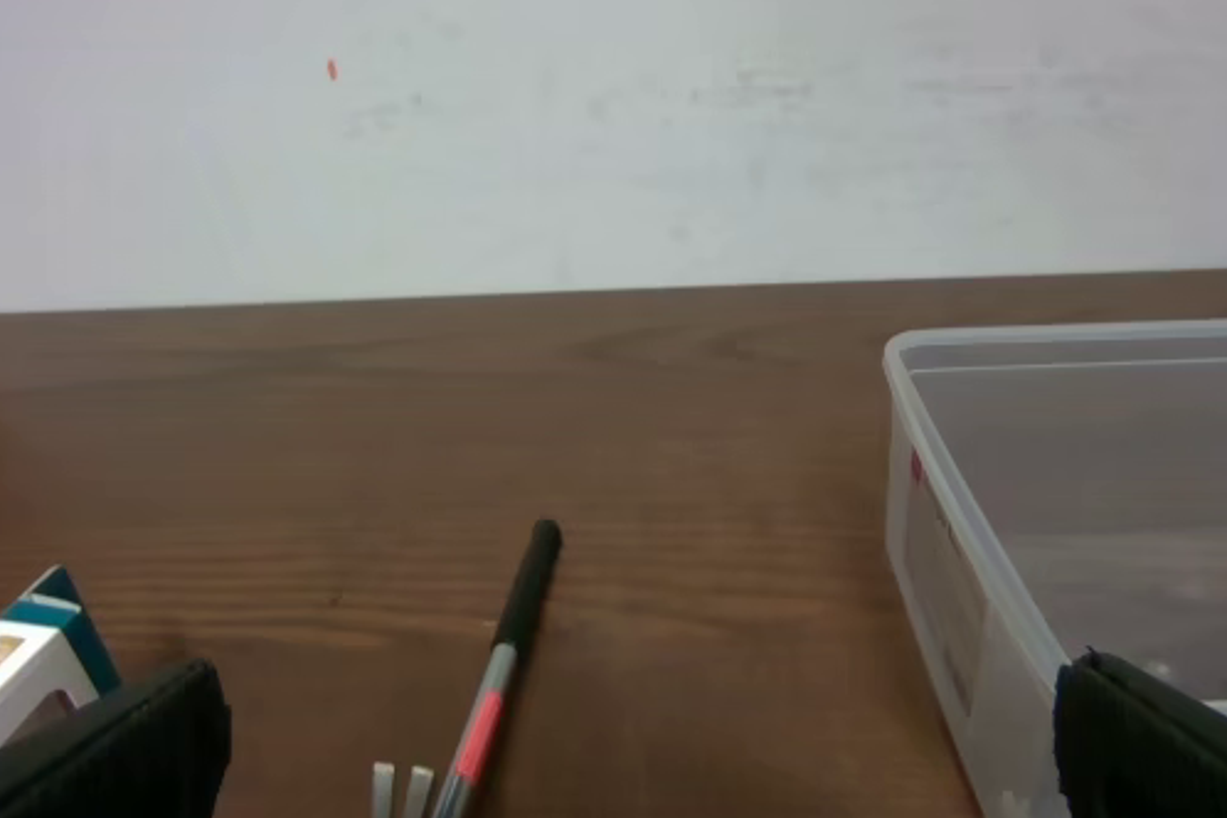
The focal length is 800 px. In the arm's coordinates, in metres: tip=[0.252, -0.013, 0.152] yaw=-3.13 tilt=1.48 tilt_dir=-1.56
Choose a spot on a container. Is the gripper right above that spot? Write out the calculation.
Container: at (1169, 476)
Spot straight below the gripper: below the picture
Offset right in the picture: about 0.223 m
Offset up in the picture: about 0.223 m
Picture right, in the arm's axes = (cos(yaw), sin(yaw)) = (cos(-3.13), sin(-3.13)) = (-1.000, -0.012)
Picture up, in the arm's axes = (-sin(yaw), cos(yaw)) = (0.012, -1.000)
Move = offset right * picture right + offset up * picture up = 0.223 * (-1.000, -0.012) + 0.223 * (0.012, -1.000) = (-0.220, -0.226) m
New position = tip + move = (0.252, -0.013) + (-0.220, -0.226) = (0.032, -0.239) m
Length of the move = sqrt((-0.220)^2 + (-0.226)^2) = 0.315 m
Lined up (within 0.02 m)? 0.315 >= 0.02, so no
